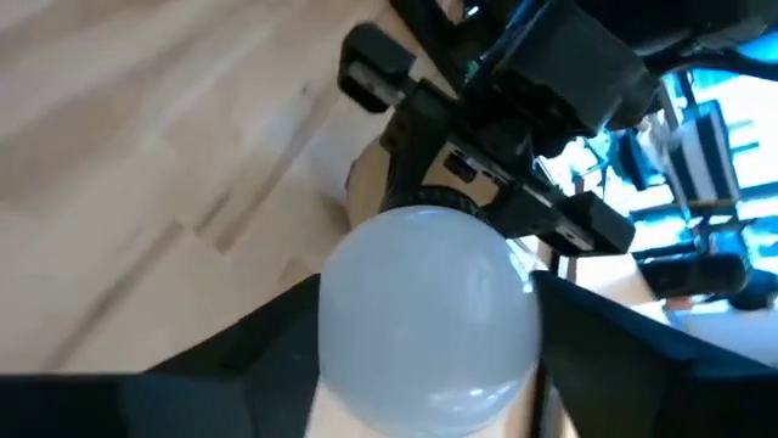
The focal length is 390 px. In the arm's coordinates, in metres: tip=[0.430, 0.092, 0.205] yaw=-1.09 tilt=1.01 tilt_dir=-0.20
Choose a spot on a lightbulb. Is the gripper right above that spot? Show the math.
Lightbulb: at (428, 319)
Going straight down, the gripper lands at: (434, 286)
Error right in the picture ≈ -0.019 m
Error up in the picture ≈ -0.011 m
Picture right, in the arm's axes = (cos(yaw), sin(yaw)) = (cos(-1.09), sin(-1.09)) = (0.462, -0.887)
Picture up, in the arm's axes = (-sin(yaw), cos(yaw)) = (0.887, 0.462)
Move = error right × picture right + error up × picture up = -0.019 × (0.462, -0.887) + (-0.011) × (0.887, 0.462) = (-0.019, 0.012) m
New position = tip + move = (0.430, 0.092) + (-0.019, 0.012) = (0.411, 0.104) m
Distance to move = √((-0.019)² + 0.012²) = 0.022 m
Lined up (within 0.02 m)? 0.022 ≥ 0.02, so no
